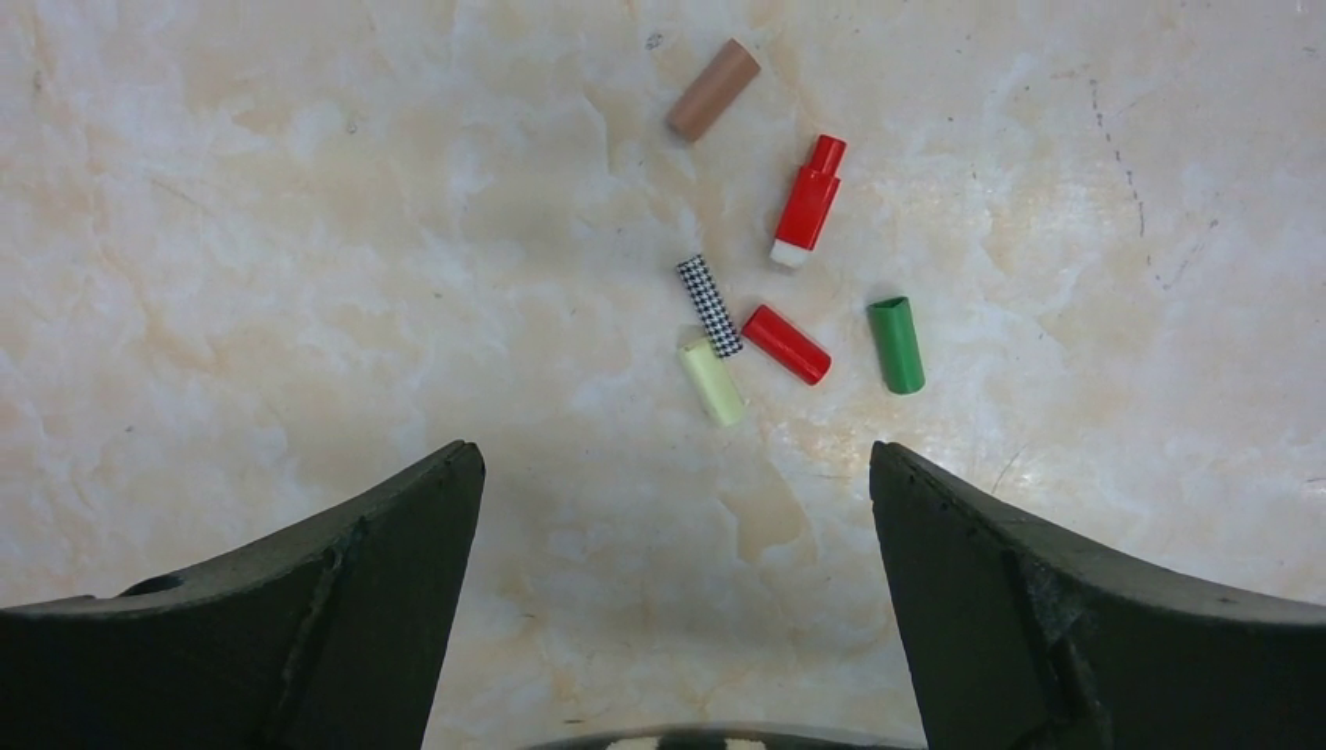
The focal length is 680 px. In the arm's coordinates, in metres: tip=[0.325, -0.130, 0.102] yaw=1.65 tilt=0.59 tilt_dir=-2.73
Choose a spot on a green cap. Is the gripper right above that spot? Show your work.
Green cap: at (890, 313)
Where the gripper would land: (727, 355)
Gap right in the image ~ 0.051 m
Gap up in the image ~ 0.016 m
Image right, in the arm's axes = (cos(yaw), sin(yaw)) = (cos(1.65), sin(1.65)) = (-0.079, 0.997)
Image up, in the arm's axes = (-sin(yaw), cos(yaw)) = (-0.997, -0.079)
Move = gap right * image right + gap up * image up = 0.051 * (-0.079, 0.997) + 0.016 * (-0.997, -0.079) = (-0.020, 0.050) m
Goal = tip + move = (0.325, -0.130) + (-0.020, 0.050) = (0.305, -0.080) m
Distance to move = sqrt((-0.020)**2 + 0.050**2) = 0.054 m
Lined up (within 0.02 m)? 0.054 >= 0.02, so no
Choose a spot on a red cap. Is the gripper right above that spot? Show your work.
Red cap: at (766, 328)
Where the gripper would land: (727, 355)
Gap right in the image ~ 0.013 m
Gap up in the image ~ 0.009 m
Image right, in the arm's axes = (cos(yaw), sin(yaw)) = (cos(1.65), sin(1.65)) = (-0.079, 0.997)
Image up, in the arm's axes = (-sin(yaw), cos(yaw)) = (-0.997, -0.079)
Move = gap right * image right + gap up * image up = 0.013 * (-0.079, 0.997) + 0.009 * (-0.997, -0.079) = (-0.010, 0.012) m
Goal = tip + move = (0.325, -0.130) + (-0.010, 0.012) = (0.315, -0.118) m
Distance to move = sqrt((-0.010)**2 + 0.012**2) = 0.016 m
Lined up (within 0.02 m)? 0.016 < 0.02, so yes
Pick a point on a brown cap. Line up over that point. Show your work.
Brown cap: at (734, 69)
Where the gripper would land: (727, 355)
Gap right in the image ~ 0.000 m
Gap up in the image ~ 0.088 m
Image right, in the arm's axes = (cos(yaw), sin(yaw)) = (cos(1.65), sin(1.65)) = (-0.079, 0.997)
Image up, in the arm's axes = (-sin(yaw), cos(yaw)) = (-0.997, -0.079)
Move = gap right * image right + gap up * image up = 0.000 * (-0.079, 0.997) + 0.088 * (-0.997, -0.079) = (-0.088, -0.007) m
Goal = tip + move = (0.325, -0.130) + (-0.088, -0.007) = (0.237, -0.137) m
Distance to move = sqrt((-0.088)**2 + (-0.007)**2) = 0.088 m
Already lined up (within 0.02 m)? 0.088 >= 0.02, so no
